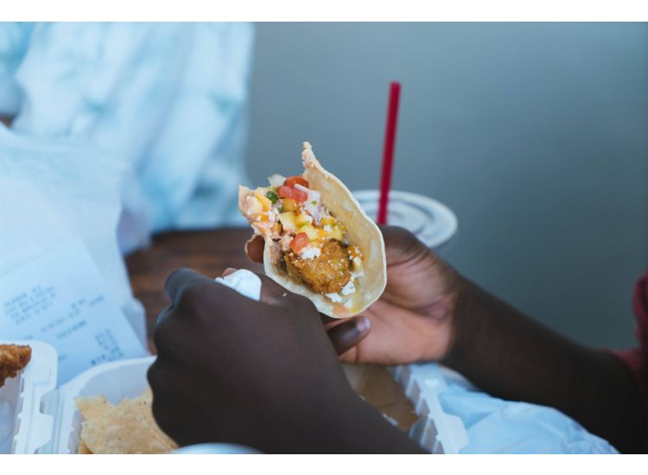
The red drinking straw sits 87cm from the camera.
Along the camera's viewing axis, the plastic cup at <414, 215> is 98cm out.
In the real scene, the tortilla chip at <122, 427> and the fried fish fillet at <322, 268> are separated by 17cm, point to point.
